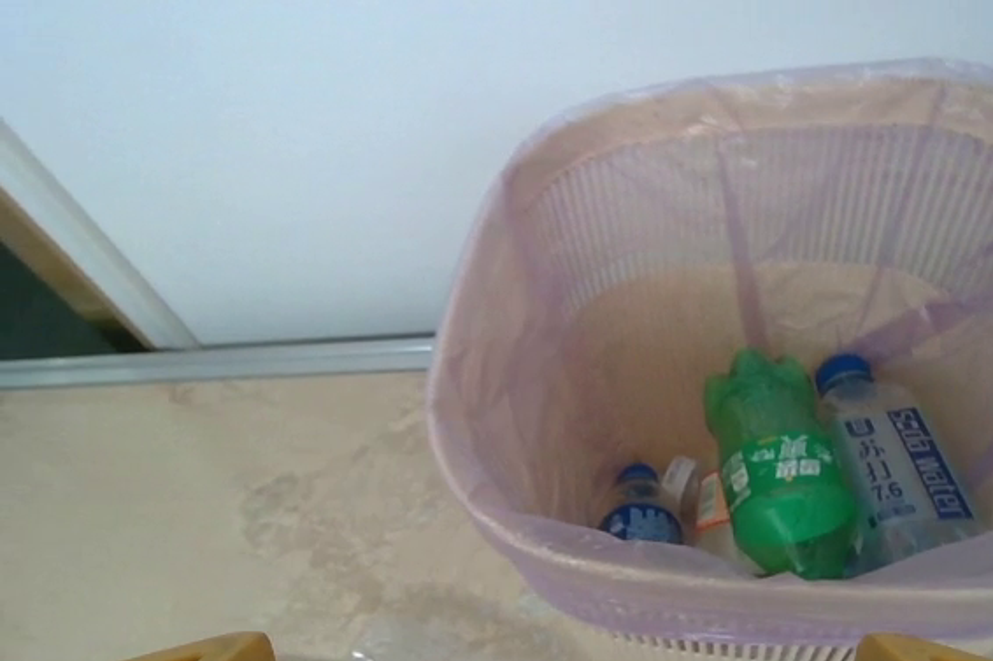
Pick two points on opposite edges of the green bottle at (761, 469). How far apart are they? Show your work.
Actual size ≈ 5.8 cm
Opposite edges: (721, 478), (836, 454)
Apparent size = √((836 - 721)² + (478 - 454)²) = 117 px
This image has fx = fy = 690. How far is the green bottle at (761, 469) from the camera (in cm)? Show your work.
Depth = focal length × actual size / apparent size = 690 × 5.8 / 117 = 34.2 cm
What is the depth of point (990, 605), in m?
0.181
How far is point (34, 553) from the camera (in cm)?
62.5
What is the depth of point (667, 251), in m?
0.394
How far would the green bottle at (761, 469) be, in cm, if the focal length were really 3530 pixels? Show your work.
Depth = focal length × actual size / apparent size = 3530 × 5.8 / 117 = 175.0 cm
